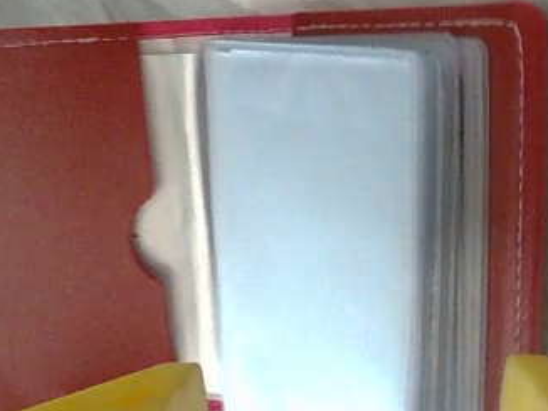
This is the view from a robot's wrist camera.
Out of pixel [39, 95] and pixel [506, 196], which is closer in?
pixel [506, 196]
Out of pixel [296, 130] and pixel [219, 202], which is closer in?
pixel [296, 130]
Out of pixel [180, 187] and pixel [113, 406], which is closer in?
pixel [113, 406]
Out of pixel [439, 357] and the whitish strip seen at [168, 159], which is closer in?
pixel [439, 357]
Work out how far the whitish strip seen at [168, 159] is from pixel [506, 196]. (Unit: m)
0.082
